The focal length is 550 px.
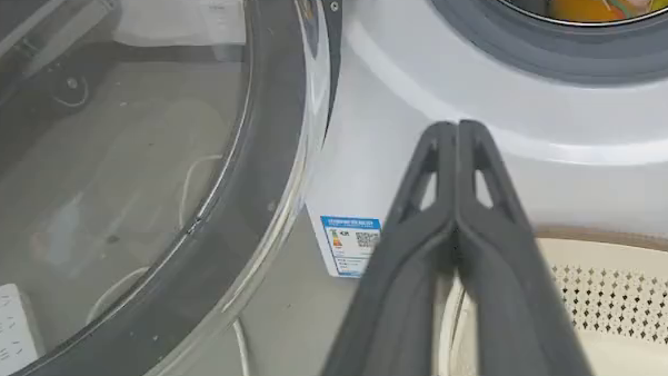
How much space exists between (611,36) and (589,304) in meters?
0.302

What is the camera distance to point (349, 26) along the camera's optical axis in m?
0.463

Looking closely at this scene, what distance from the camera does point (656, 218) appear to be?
50.3 cm

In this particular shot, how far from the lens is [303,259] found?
31.15 inches

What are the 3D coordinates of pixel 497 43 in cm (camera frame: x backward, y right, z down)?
(-43.9, 13.6, -12.1)

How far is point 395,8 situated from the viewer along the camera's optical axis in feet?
1.466

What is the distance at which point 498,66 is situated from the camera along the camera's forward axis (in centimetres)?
45.5

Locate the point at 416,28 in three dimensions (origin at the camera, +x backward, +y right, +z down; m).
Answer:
(-0.455, 0.067, -0.136)

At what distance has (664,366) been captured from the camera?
554 mm

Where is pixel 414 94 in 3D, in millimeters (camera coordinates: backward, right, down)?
(-491, 71, -84)

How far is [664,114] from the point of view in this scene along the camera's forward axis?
43.6 centimetres

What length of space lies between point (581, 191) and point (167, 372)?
15.09 inches

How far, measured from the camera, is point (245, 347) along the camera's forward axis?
2.355 ft

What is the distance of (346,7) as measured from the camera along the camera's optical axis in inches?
18.01
